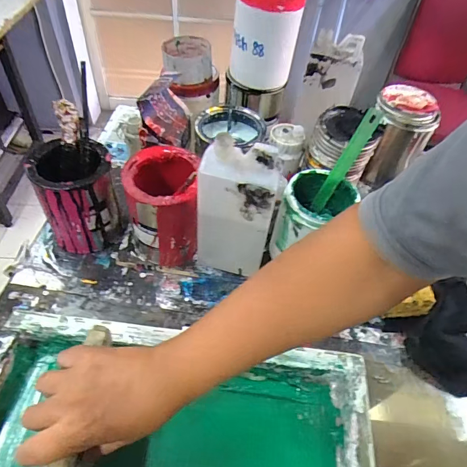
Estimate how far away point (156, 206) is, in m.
0.50
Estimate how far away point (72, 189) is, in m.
0.51
